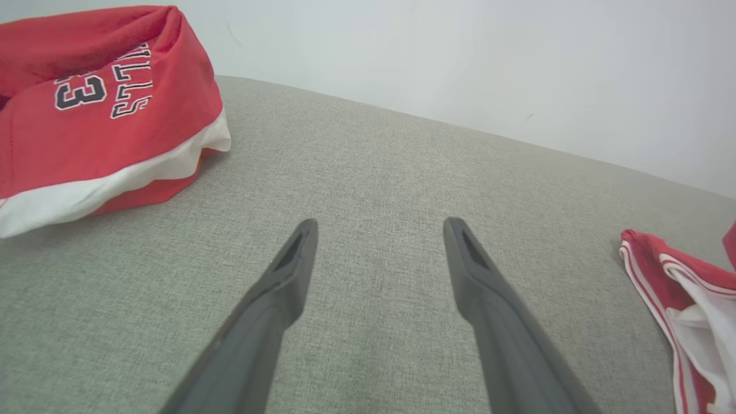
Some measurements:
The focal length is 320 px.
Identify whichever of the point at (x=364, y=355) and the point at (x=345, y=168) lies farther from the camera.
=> the point at (x=345, y=168)
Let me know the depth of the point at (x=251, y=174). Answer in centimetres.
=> approximately 25.1 centimeters
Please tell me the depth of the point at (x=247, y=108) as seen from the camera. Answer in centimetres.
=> approximately 35.2 centimeters
